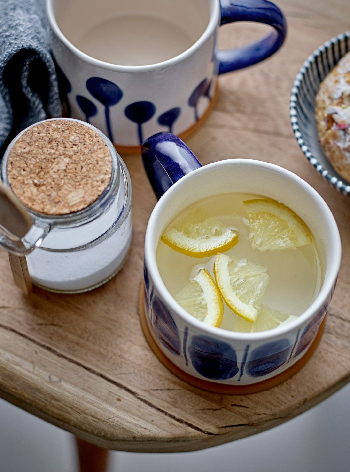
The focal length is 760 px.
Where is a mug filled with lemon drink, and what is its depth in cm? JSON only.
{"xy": [234, 268], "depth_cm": 40.9}
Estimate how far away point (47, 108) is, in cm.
46.7
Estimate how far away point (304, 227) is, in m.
0.414
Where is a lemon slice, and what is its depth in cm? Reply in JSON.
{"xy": [200, 236], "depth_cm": 42.1}
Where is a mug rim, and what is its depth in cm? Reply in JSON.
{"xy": [227, 332], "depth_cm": 35.2}
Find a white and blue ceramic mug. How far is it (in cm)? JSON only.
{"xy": [193, 332], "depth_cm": 36.0}
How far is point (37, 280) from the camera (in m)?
0.437
